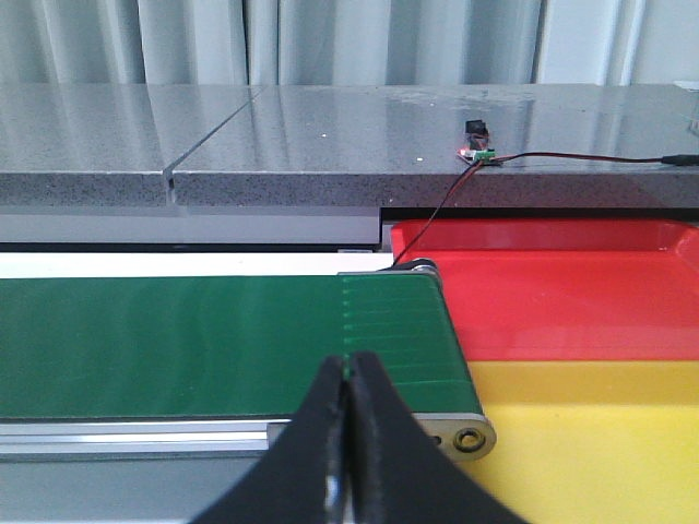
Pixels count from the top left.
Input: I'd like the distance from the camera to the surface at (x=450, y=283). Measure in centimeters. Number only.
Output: 53.3
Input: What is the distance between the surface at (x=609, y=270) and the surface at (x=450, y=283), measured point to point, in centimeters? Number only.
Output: 16.8
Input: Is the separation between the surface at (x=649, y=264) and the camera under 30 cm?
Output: No.
